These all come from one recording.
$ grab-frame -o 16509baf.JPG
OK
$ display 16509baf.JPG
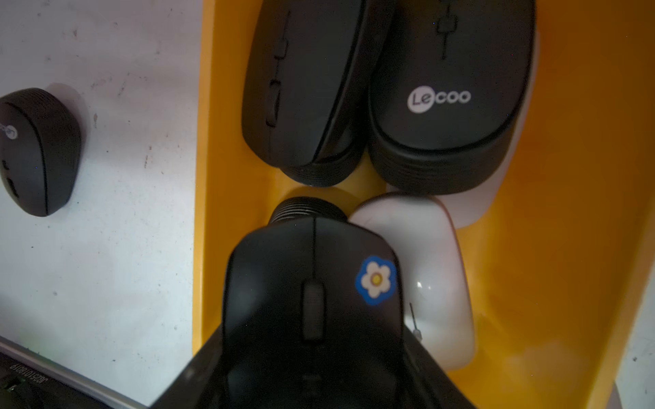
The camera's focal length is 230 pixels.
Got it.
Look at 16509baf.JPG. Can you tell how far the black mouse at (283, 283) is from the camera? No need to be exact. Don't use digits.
eight centimetres

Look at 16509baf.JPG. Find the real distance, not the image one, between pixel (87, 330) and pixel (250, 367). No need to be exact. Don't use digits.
twenty-five centimetres

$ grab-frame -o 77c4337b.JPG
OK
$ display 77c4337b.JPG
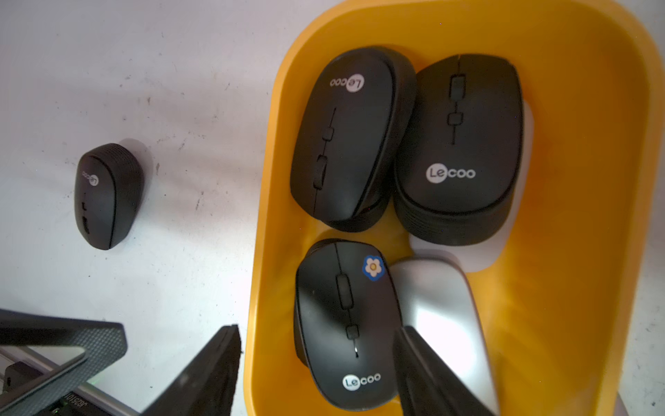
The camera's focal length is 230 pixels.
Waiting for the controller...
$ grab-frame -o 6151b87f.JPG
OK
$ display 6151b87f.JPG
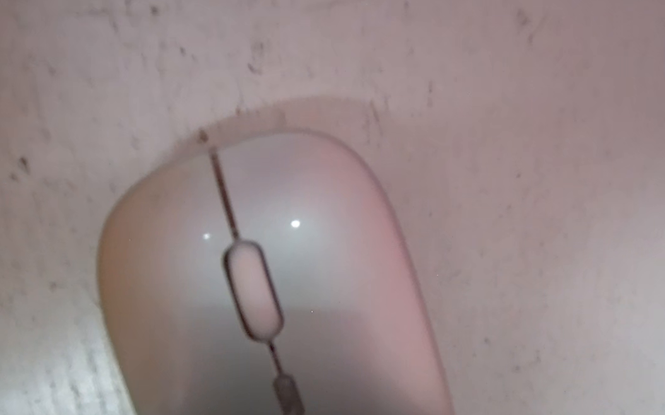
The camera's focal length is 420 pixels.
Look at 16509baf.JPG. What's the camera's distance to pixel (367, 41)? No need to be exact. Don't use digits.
nine centimetres

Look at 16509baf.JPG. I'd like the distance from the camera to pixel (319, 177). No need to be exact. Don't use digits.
thirteen centimetres

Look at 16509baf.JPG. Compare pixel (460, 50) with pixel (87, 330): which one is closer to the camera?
pixel (460, 50)

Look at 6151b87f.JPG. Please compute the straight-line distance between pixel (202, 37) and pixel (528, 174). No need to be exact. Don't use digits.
seven centimetres

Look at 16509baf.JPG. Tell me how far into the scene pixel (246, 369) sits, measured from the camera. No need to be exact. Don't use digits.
eight centimetres

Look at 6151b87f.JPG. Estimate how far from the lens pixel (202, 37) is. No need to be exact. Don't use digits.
nine centimetres

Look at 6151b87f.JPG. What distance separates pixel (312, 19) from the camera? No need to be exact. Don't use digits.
nine centimetres

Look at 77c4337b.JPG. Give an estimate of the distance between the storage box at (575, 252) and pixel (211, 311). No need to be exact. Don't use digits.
twenty-six centimetres

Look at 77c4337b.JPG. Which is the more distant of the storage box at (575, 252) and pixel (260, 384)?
pixel (260, 384)

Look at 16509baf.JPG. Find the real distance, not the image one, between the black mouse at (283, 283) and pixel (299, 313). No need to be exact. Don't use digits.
one centimetre

